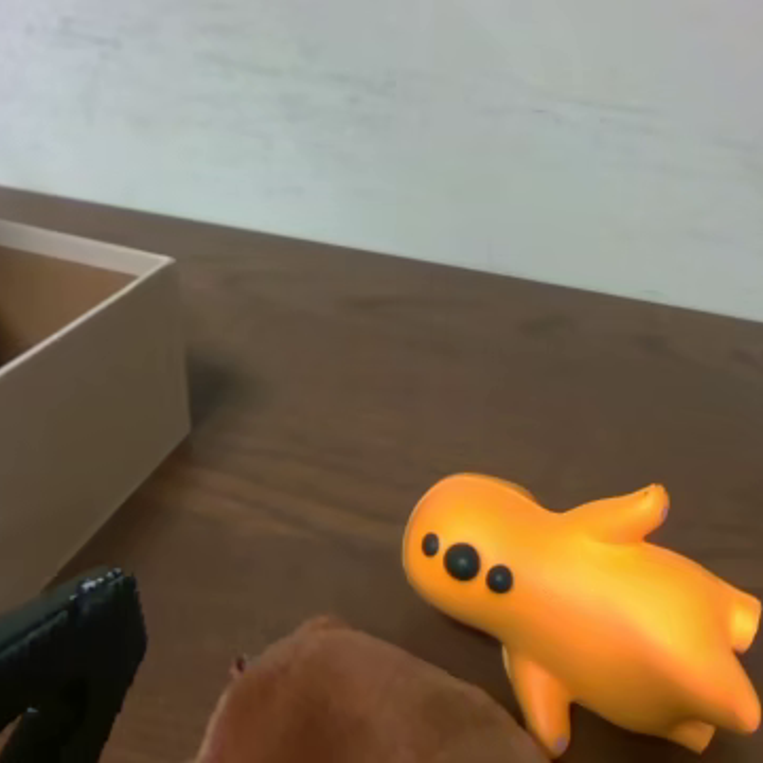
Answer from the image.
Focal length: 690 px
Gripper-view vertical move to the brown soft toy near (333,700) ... down
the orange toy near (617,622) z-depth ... 236 mm
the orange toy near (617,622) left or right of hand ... right
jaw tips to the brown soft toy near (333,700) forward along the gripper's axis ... 66 mm
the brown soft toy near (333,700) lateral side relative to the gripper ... left
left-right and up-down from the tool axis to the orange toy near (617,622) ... right 54 mm, down 103 mm
